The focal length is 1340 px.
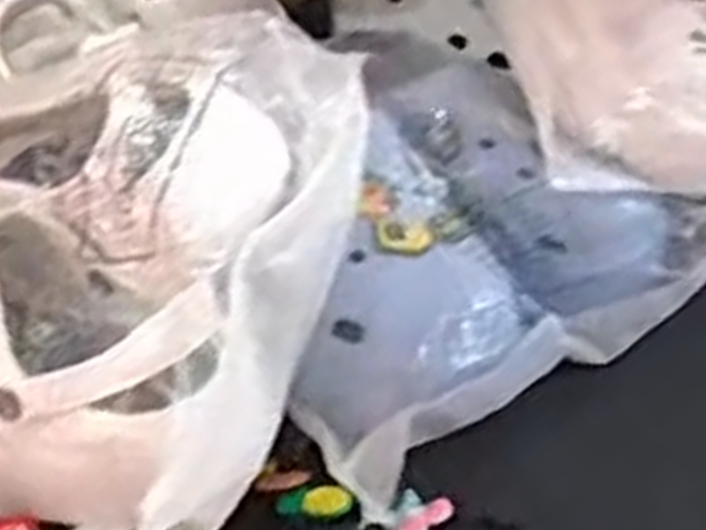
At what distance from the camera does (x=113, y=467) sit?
575mm

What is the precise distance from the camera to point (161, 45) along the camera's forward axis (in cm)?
63.2

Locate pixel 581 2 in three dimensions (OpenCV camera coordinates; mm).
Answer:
(113, -130, 664)

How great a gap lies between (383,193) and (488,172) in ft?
0.207

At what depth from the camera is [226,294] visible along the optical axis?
55.9cm

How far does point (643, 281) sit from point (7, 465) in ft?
1.016

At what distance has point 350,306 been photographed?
2.018 feet

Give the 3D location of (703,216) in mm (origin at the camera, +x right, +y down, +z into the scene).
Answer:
(169, -24, 651)

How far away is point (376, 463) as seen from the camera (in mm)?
587

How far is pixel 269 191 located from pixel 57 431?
139 mm

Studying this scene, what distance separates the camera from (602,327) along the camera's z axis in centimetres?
67.1

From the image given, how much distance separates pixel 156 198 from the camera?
1.801 feet

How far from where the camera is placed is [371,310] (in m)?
0.611

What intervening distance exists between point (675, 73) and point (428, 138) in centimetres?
12.4

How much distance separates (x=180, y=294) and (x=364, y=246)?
0.115 metres

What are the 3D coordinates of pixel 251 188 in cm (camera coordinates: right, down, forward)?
(-4.5, -3.4, 59.1)

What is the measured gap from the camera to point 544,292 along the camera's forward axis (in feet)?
2.177

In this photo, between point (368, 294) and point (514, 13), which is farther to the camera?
point (514, 13)

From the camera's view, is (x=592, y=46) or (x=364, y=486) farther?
(x=592, y=46)

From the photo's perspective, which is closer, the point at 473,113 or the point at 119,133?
the point at 119,133

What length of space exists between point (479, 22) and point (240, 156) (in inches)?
10.12
